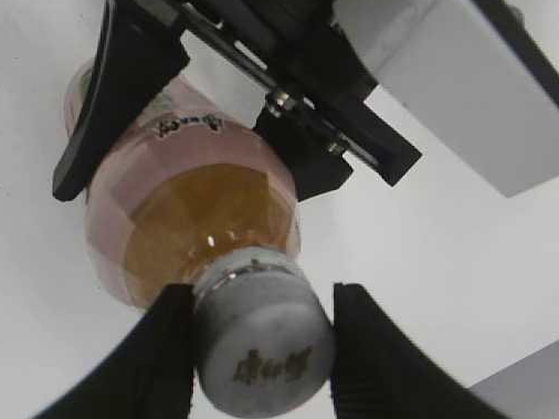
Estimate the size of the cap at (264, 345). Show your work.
Real size ~ 3.6 cm
Edge pixels: (261, 247), (267, 417)
Size in the image = sqrt((267 - 261)**2 + (417 - 247)**2) = 170 px
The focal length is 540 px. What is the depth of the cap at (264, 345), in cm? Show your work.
Distance from the camera = focal length * real size / size in the image = 540 * 3.6 / 170 = 11.4 cm
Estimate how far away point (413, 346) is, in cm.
9.2
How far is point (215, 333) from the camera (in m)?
0.107
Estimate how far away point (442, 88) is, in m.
0.111
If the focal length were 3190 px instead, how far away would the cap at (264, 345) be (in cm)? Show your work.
Distance from the camera = focal length * real size / size in the image = 3190 * 3.6 / 170 = 67.6 cm
